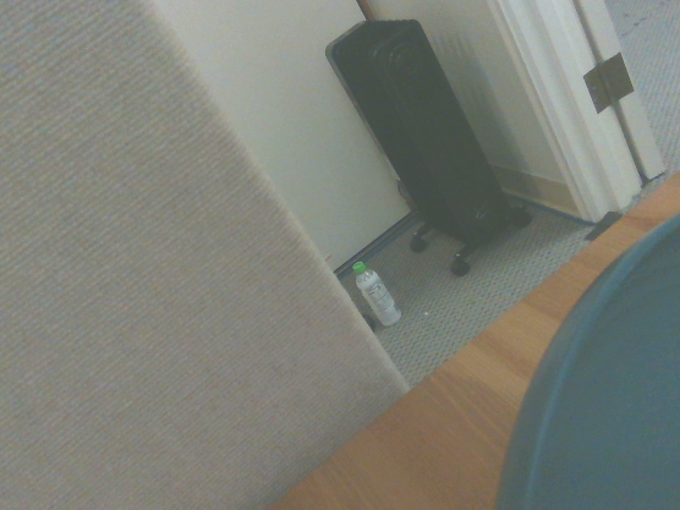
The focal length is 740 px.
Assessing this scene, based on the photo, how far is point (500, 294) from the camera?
6.087ft

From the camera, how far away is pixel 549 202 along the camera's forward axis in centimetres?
203.4

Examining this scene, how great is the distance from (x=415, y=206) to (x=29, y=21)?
1769mm

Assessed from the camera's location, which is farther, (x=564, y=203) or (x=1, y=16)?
(x=564, y=203)

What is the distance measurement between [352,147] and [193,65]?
5.756 feet

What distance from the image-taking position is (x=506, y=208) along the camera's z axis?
6.576ft

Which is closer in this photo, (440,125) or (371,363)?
(371,363)

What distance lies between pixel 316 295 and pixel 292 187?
65.74 inches

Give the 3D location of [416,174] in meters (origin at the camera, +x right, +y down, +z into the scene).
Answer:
(0.202, -0.214, 1.965)

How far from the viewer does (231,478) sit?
51.3cm

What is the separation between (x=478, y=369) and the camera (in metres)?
0.504

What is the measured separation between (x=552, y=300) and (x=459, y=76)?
1.598 m

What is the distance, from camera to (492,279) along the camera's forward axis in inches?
75.48

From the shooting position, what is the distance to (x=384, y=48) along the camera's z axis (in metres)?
1.737

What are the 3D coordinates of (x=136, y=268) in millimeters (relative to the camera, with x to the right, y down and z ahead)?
(-123, 8, 447)

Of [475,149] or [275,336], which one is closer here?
[275,336]

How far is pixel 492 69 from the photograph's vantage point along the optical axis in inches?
73.30

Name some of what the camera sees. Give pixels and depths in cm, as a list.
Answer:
- small green-capped bottle [376, 294]: 194.2 cm
- fabric panel [108, 275]: 44.1 cm
- dark wheeled heater [427, 140]: 185.1 cm
